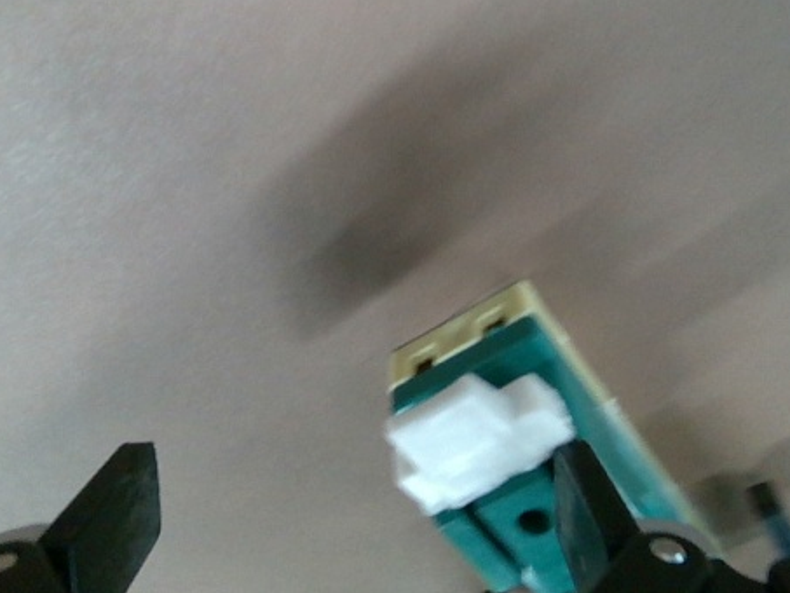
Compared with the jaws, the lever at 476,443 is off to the right.
